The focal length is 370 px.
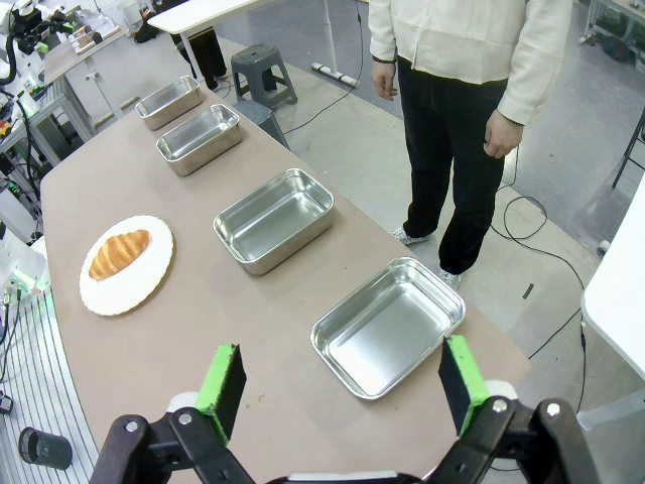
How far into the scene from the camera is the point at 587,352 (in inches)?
46.85

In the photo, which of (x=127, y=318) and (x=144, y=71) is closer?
(x=127, y=318)

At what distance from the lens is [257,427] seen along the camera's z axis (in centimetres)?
44.4

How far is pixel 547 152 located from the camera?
1.825m

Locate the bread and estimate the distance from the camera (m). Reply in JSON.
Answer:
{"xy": [120, 252], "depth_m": 0.615}

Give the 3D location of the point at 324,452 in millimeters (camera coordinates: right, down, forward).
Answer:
(1, 257, 414)

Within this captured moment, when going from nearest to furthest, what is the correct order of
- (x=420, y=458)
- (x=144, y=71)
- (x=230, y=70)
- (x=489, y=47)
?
(x=420, y=458) < (x=489, y=47) < (x=230, y=70) < (x=144, y=71)

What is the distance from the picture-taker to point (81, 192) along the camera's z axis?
2.638 ft

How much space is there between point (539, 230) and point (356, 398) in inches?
59.63

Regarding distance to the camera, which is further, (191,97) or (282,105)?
(282,105)

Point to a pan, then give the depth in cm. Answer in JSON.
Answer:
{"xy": [389, 327], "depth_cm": 49.6}

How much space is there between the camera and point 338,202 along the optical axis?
2.094ft

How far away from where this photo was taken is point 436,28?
642mm

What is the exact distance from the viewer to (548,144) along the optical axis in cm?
185.8

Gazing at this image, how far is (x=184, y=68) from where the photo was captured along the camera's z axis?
9.873ft

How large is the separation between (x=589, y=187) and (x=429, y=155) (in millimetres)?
1224

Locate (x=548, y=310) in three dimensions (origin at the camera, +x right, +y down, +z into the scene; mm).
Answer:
(960, 257, 1330)

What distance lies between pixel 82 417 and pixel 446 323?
0.771 meters

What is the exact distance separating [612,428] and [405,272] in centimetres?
133.2
